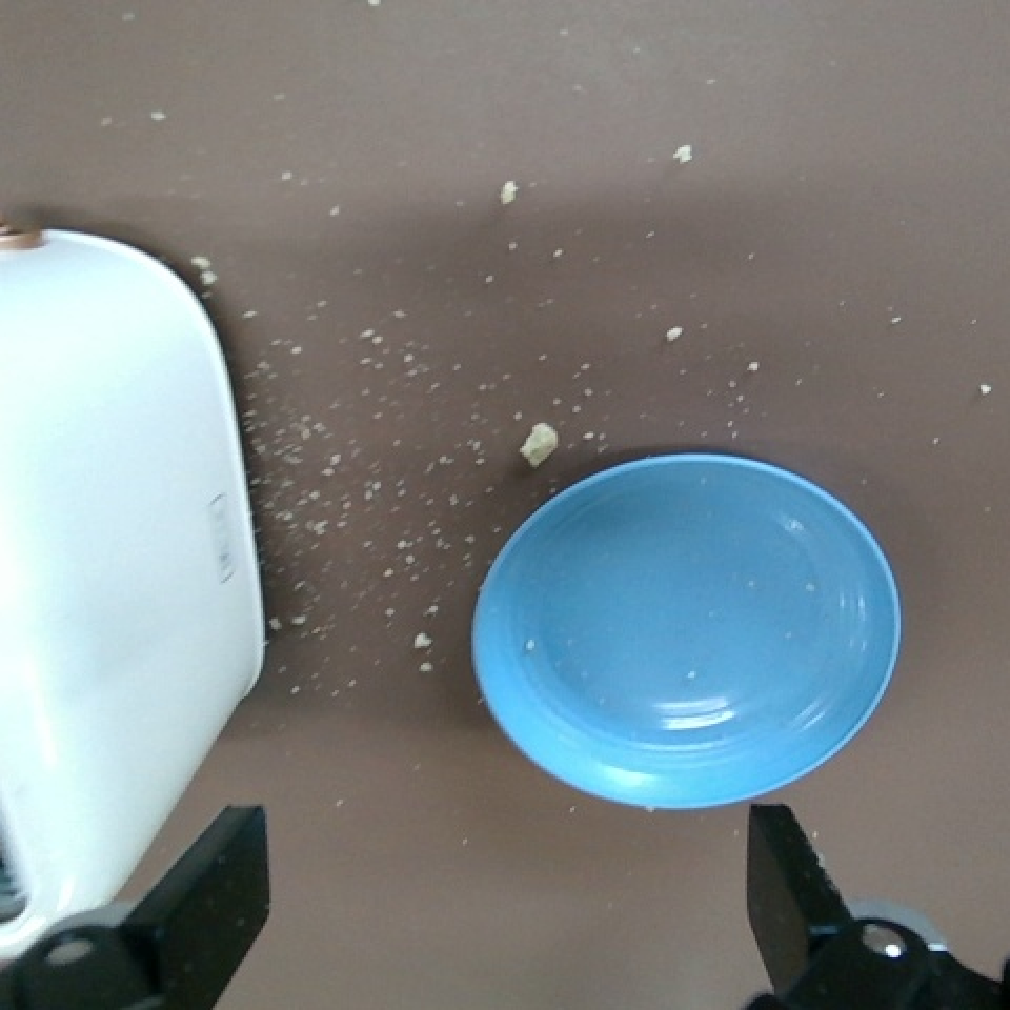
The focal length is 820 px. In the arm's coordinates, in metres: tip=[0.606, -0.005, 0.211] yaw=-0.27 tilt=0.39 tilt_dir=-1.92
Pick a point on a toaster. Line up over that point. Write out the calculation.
Toaster: pixel (51, 571)
Spot straight below the gripper: (551, 428)
Error right in the picture ≈ -0.137 m
Error up in the picture ≈ 0.013 m (measured parallel to the ground, though from here the point appears below the landing spot)
Picture right, in the arm's axes = (cos(yaw), sin(yaw)) = (cos(-0.27), sin(-0.27)) = (0.964, -0.267)
Picture up, in the arm's axes = (-sin(yaw), cos(yaw)) = (0.267, 0.964)
Move = error right × picture right + error up × picture up = -0.137 × (0.964, -0.267) + 0.013 × (0.267, 0.964) = (-0.129, 0.049) m
New position = tip + move = (0.606, -0.005) + (-0.129, 0.049) = (0.477, 0.044) m
Distance to move = √((-0.129)² + 0.049²) = 0.138 m
Lined up already (within 0.02 m)? 0.138 ≥ 0.02, so no
